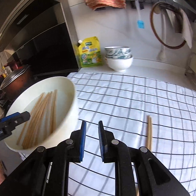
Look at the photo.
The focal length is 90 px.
Prompt: Estimate depth: the surface at (121, 93).
A. 6 in B. 12 in C. 3 in D. 27 in
Response: B

Prompt: Check: the surface at (67, 53) nearer than 40 in to camera?
A. Yes B. No
Response: A

Prompt: What is the depth value of the surface at (89, 101)?
A. 4 in B. 7 in C. 12 in
Response: C

Prompt: 40 in — is the surface at (64, 63) closer than that to the camera?
A. Yes B. No
Response: A

Prompt: How far away from the viewer does the surface at (112, 25) sit?
A. 14 in B. 22 in
Response: A

Prompt: Compute the norm of the vector from the surface at (64, 63) to the surface at (121, 93).
A. 15 in B. 60 in C. 30 in
Response: A

Prompt: nearer the camera? the surface at (135, 28) or the surface at (94, 28)
A. the surface at (94, 28) B. the surface at (135, 28)
Response: B

Prompt: Determine the distance from the surface at (89, 101) to the surface at (67, 53).
A. 9 in B. 13 in
Response: B

